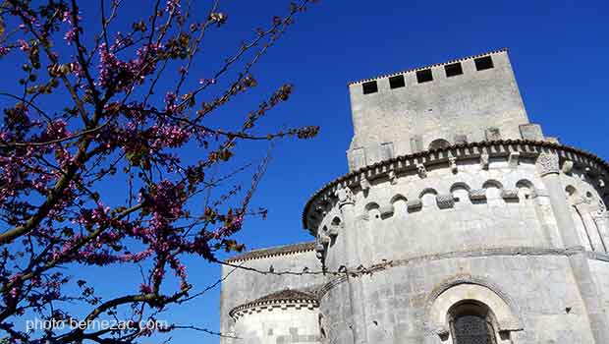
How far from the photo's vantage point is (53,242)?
648 centimetres

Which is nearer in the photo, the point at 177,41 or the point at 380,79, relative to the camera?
the point at 177,41

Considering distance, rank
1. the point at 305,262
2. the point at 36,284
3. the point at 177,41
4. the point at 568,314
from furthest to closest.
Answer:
1. the point at 305,262
2. the point at 568,314
3. the point at 36,284
4. the point at 177,41

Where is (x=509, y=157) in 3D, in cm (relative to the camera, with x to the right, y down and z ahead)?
(605, -42, 1420)

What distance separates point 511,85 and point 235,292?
21306 millimetres

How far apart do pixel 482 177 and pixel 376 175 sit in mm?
3136

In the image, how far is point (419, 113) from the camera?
66.5 feet

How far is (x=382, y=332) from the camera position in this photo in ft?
44.1

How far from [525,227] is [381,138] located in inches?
312

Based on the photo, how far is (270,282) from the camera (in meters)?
31.1

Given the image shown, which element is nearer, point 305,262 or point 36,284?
point 36,284

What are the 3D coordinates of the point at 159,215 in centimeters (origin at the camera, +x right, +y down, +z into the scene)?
(-177, 54, 588)

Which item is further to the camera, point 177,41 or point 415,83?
point 415,83

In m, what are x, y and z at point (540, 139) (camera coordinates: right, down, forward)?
(8.32, -1.16, 16.91)

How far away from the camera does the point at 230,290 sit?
32.3 metres

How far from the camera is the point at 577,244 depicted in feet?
43.0

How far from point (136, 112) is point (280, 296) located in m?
17.3

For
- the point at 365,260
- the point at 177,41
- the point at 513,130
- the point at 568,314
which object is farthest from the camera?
the point at 513,130

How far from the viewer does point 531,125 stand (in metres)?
17.6

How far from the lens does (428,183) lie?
1446 cm

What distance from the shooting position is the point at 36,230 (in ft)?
21.9

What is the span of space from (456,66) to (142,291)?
18442 mm

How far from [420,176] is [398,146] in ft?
16.3
